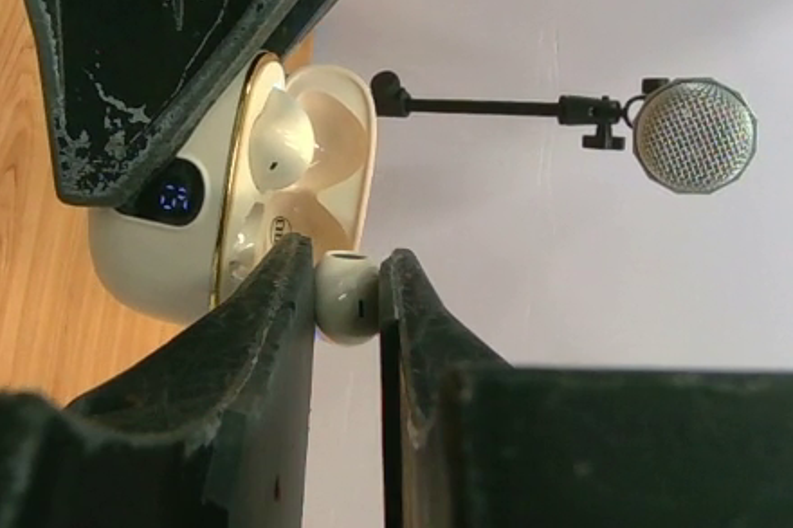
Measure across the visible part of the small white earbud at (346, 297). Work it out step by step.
Physical span: about 1.7 cm
Endpoints: (345, 250), (348, 344)
Span in the image = sqrt((348 - 345)^2 + (344 - 250)^2) = 94 px
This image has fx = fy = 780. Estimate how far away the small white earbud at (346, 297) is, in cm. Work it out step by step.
Distance = focal length * physical span / span in the image = 780 * 1.7 / 94 = 14.1 cm
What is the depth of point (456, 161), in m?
0.697
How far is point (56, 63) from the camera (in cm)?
12.7
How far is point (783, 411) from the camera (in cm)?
3.3
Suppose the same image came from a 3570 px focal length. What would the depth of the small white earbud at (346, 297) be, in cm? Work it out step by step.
Distance = focal length * physical span / span in the image = 3570 * 1.7 / 94 = 64.6 cm
